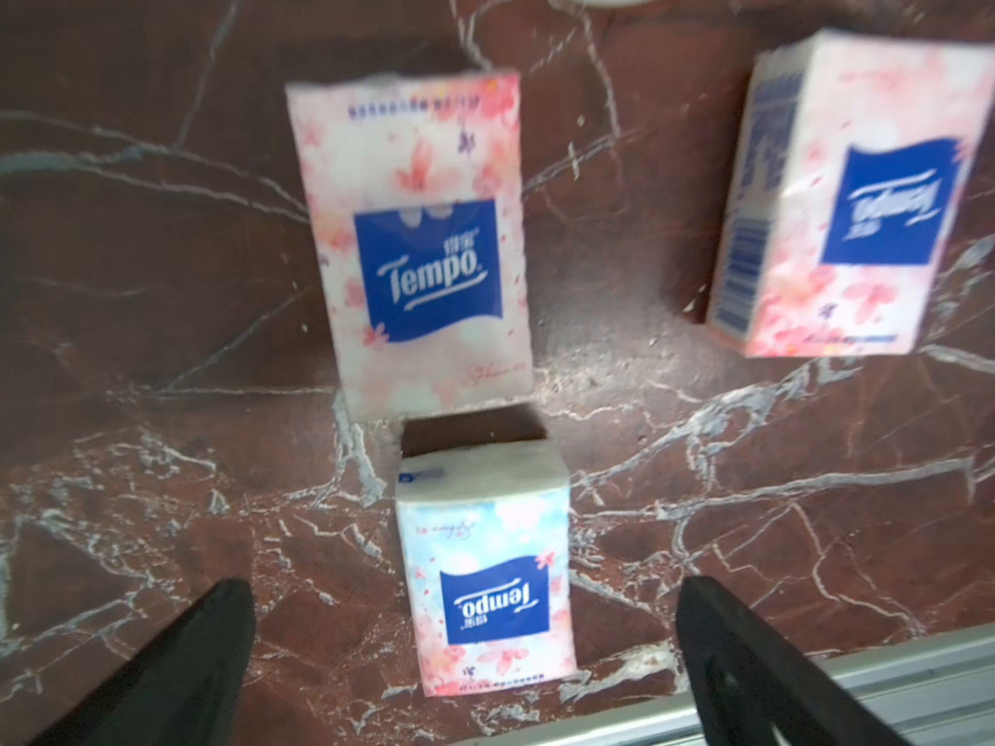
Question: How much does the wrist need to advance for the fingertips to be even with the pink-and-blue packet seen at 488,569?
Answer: 3 cm

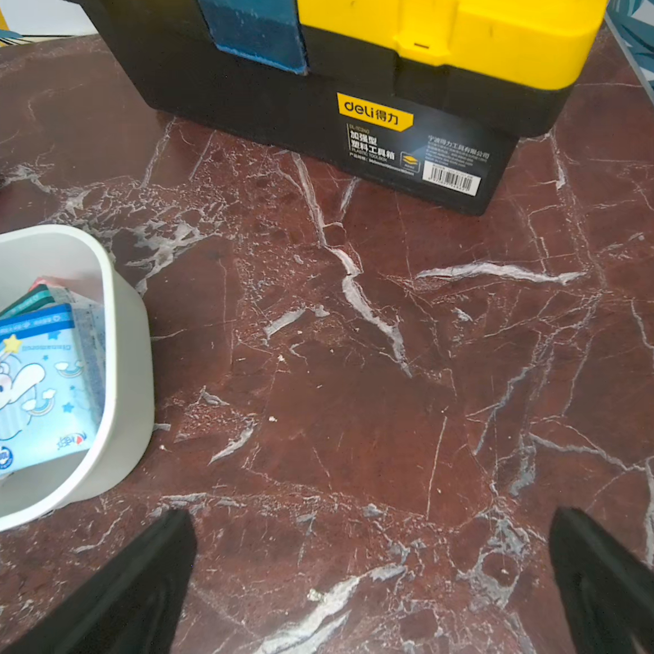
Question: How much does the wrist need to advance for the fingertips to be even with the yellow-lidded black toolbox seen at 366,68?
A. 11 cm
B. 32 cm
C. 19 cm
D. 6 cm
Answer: C

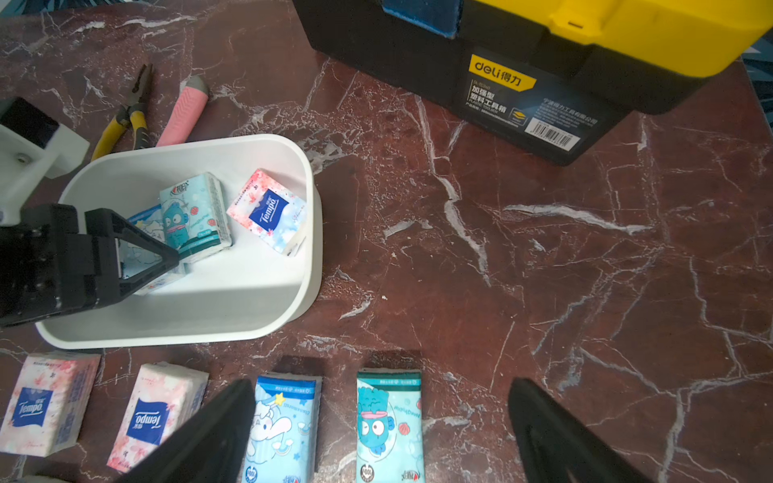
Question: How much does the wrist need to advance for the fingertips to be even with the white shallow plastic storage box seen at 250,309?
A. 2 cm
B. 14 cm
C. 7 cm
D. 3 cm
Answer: B

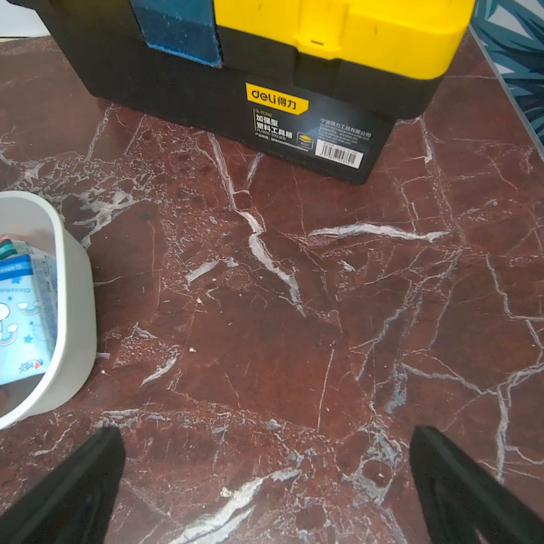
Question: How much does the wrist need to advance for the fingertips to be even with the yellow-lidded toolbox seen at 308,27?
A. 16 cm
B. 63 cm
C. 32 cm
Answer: A

